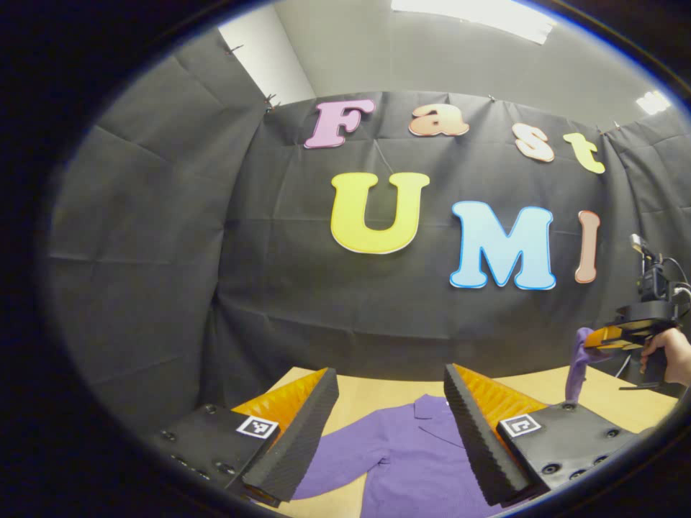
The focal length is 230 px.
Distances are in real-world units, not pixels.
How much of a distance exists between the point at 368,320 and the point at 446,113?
107.1 cm

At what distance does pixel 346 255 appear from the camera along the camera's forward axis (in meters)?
0.769

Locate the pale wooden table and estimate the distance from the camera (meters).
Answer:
(368, 395), 0.548 meters

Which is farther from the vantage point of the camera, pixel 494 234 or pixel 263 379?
pixel 263 379

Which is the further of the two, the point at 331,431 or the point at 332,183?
the point at 332,183

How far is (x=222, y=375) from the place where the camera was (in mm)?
873

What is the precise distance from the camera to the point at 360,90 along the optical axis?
44.04 inches

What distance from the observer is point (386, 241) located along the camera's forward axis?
2.459 ft

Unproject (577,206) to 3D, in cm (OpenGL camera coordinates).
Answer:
(88.0, 25.0, -52.6)

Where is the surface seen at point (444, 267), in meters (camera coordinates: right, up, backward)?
(0.309, -0.032, -0.674)

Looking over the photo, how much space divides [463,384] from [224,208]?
113.3 cm

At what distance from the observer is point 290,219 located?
2.855ft

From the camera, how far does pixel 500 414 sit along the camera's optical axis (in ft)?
0.200

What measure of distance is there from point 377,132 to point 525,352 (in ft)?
3.878

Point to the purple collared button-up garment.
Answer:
(411,453)

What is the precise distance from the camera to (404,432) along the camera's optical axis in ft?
1.174

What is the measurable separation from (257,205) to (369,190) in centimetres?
49.7

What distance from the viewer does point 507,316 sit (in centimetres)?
59.4
